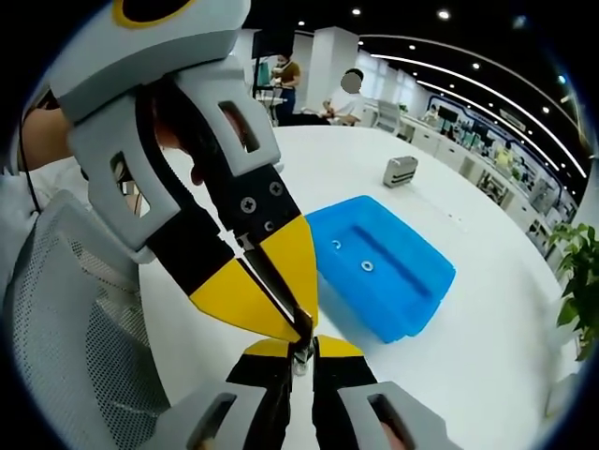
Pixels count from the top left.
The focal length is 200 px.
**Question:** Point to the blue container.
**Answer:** (384, 267)

